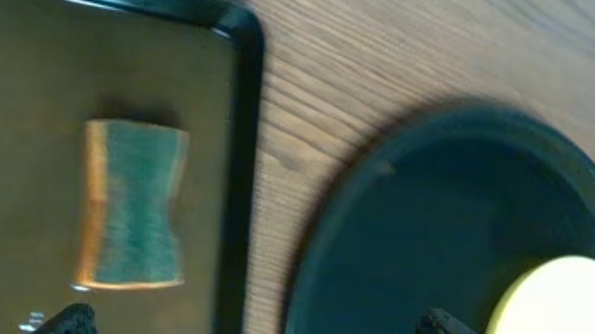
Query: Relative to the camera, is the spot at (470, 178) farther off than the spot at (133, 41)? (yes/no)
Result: yes
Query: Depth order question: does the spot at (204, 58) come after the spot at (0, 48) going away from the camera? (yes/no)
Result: yes
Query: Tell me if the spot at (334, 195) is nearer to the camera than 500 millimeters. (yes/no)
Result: yes
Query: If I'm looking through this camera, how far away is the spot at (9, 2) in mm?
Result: approx. 301 millimeters
